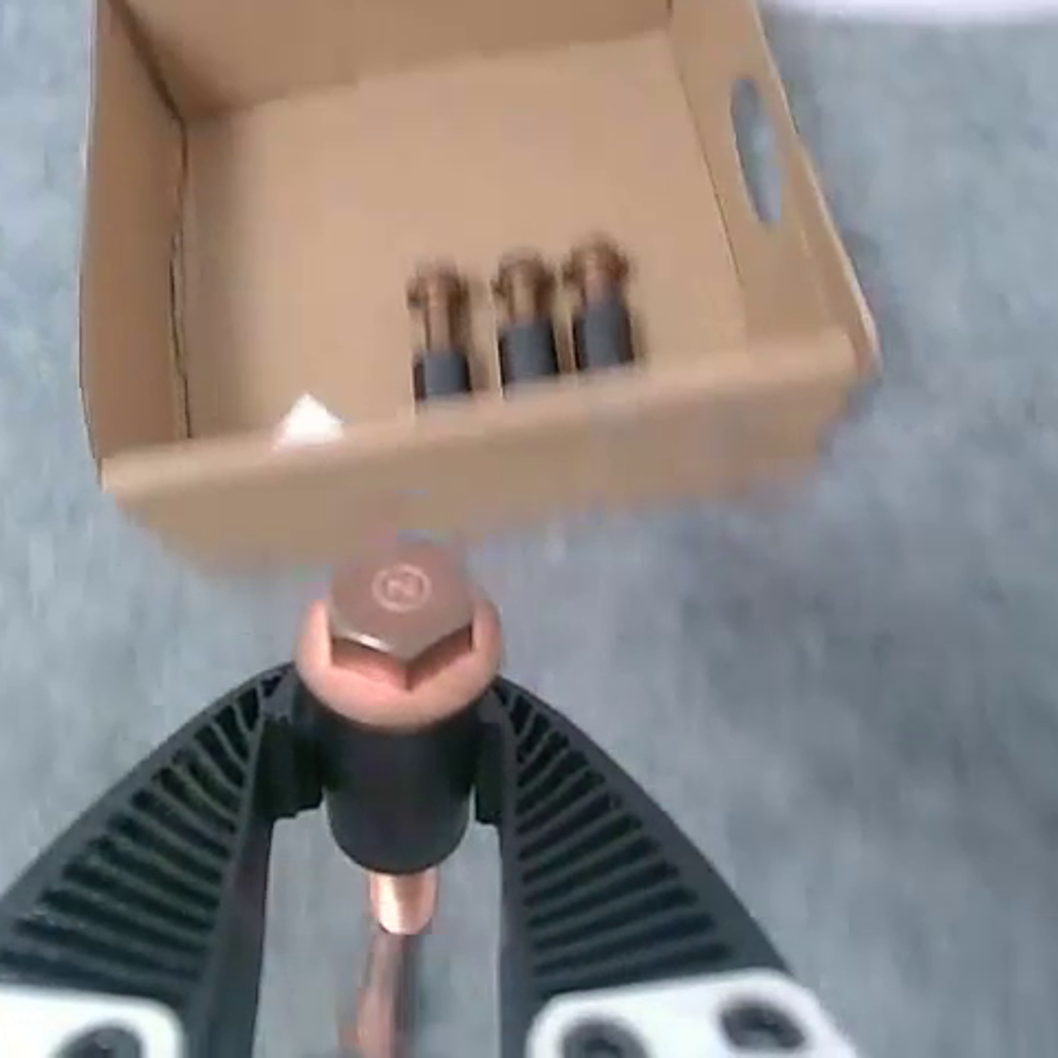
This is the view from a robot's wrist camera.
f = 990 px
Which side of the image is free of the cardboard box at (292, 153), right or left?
right
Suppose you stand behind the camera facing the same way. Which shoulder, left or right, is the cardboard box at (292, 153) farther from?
right
